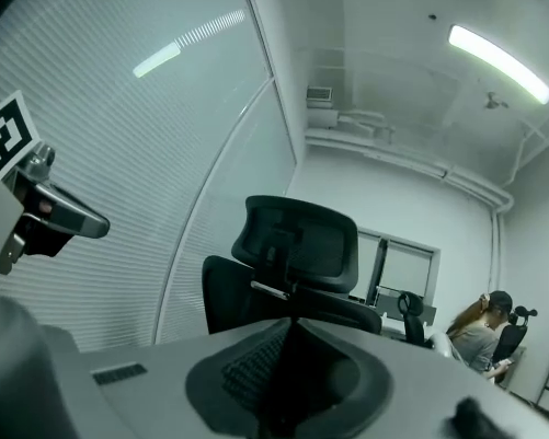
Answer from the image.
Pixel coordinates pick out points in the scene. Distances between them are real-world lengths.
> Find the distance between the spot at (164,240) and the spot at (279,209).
0.668 metres
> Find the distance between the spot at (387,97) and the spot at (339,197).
1.655 metres
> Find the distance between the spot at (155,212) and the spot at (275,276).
0.688 metres
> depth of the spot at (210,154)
0.878 metres
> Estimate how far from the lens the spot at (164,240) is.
0.735 metres
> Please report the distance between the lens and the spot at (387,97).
1.783 metres
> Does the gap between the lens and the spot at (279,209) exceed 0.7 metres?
nope
